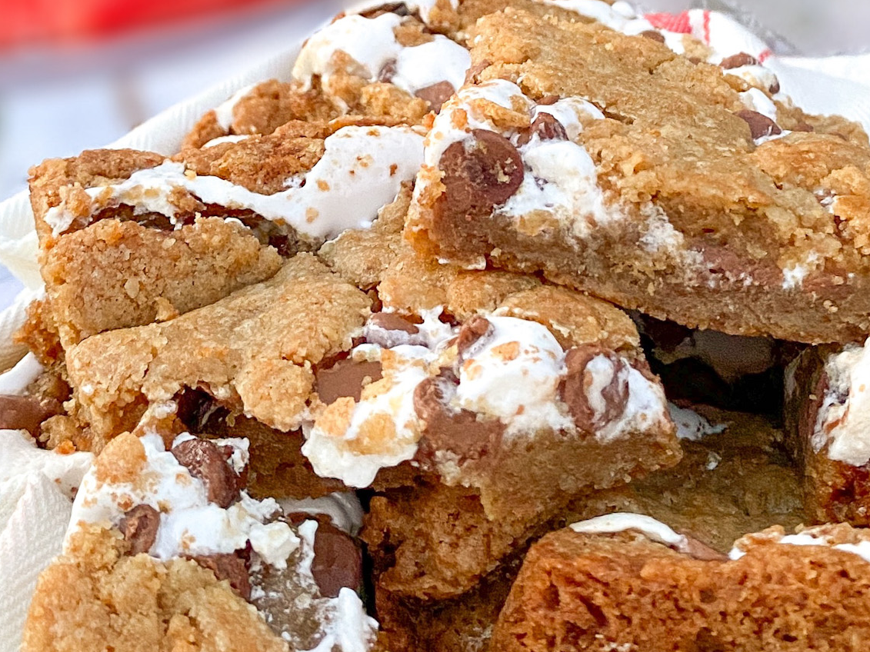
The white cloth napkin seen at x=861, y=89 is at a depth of 44 centimeters.
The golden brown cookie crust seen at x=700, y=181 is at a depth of 37 centimeters.
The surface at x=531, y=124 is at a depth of 37 centimeters.
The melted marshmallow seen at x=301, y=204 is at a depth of 38 centimeters.
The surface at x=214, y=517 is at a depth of 35 centimeters.
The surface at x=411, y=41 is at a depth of 41 centimeters.
